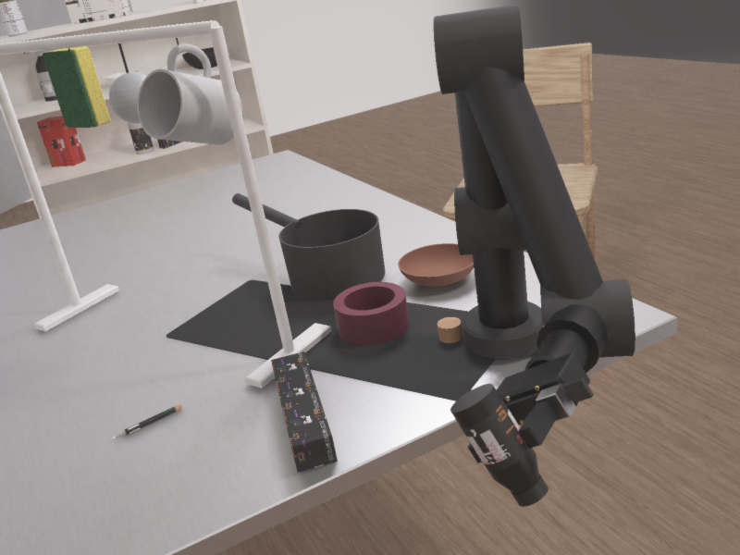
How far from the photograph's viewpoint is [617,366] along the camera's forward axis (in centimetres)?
220.2

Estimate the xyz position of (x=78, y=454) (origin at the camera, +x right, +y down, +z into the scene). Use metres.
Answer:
(-0.363, 0.220, 0.927)

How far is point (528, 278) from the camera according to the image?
3.861 ft

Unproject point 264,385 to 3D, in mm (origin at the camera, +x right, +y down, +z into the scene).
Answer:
(-142, 144, 998)

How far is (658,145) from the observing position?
13.216 feet

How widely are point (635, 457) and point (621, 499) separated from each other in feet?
0.521

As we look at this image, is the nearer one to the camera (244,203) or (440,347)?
(440,347)

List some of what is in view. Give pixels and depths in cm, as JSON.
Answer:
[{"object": "mug", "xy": [196, 104], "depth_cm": 90.2}]

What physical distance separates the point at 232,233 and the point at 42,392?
59.5cm

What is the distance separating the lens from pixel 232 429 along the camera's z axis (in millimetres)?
925

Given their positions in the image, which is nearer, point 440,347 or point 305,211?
point 440,347

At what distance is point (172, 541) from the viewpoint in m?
0.760

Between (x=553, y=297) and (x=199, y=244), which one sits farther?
(x=199, y=244)

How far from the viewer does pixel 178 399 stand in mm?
1010

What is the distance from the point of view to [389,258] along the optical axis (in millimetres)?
1335

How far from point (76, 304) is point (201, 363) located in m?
0.368

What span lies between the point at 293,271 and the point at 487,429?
65.7 centimetres

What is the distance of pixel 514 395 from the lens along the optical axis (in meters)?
0.703
